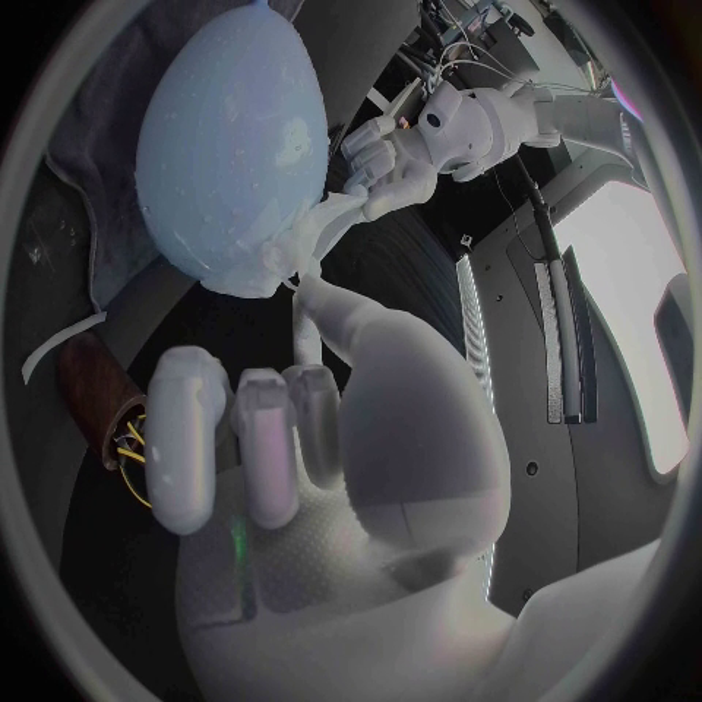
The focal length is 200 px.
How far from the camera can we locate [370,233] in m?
1.36

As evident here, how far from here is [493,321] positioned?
1.69 metres

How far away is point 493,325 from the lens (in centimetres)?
167.0

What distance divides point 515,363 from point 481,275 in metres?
1.23

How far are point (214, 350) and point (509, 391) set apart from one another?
1.91 m

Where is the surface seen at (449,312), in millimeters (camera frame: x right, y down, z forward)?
(1081, -315, 1847)

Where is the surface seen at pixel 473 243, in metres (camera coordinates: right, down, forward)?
(1.922, -1.285, 2.417)

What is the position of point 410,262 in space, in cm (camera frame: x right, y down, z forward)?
(57.2, -61.7, 160.3)

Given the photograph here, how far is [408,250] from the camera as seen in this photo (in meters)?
1.66

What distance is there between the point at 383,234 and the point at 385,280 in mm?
422

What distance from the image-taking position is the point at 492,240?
2.14m

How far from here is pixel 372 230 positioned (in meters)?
1.39

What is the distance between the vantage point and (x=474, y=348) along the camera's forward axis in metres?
1.75

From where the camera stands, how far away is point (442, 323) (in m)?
1.64

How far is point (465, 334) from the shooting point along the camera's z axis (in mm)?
1927
